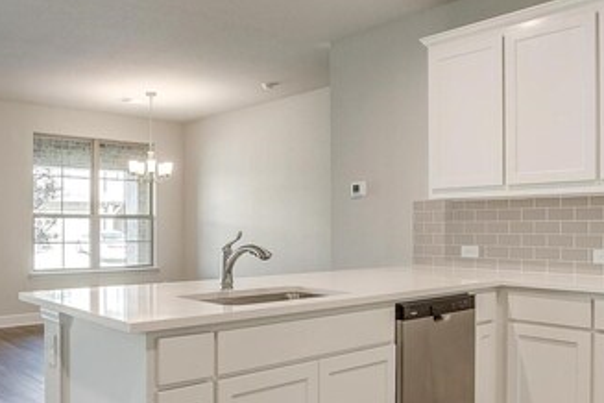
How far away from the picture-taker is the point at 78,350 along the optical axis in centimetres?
192

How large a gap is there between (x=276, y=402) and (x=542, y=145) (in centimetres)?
207

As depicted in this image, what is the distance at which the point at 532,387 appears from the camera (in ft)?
9.69

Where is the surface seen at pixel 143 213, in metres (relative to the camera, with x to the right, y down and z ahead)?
(-2.26, 0.17, 7.87)

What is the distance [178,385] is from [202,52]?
12.7 feet

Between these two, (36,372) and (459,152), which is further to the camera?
(36,372)

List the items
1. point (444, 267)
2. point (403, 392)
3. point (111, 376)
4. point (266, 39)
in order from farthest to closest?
point (266, 39) > point (444, 267) > point (403, 392) > point (111, 376)

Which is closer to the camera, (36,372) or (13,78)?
(36,372)

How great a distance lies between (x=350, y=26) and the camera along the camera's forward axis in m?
4.47

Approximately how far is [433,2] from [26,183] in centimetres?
502

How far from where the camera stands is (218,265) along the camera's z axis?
768 cm

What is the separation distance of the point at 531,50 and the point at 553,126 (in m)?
0.42

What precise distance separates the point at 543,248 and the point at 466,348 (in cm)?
101

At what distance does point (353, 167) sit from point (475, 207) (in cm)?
106

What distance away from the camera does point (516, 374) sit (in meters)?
3.01

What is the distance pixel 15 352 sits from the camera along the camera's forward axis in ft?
16.4

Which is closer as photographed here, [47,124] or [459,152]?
[459,152]

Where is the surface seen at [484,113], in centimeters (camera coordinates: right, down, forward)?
(100, -48, 341)

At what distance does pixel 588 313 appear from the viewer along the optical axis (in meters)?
2.79

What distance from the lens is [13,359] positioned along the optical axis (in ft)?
15.5

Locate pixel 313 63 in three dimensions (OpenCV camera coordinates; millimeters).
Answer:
(72, -1270, 5496)

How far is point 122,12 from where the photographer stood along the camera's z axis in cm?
399

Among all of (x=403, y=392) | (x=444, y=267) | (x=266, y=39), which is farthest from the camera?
(x=266, y=39)
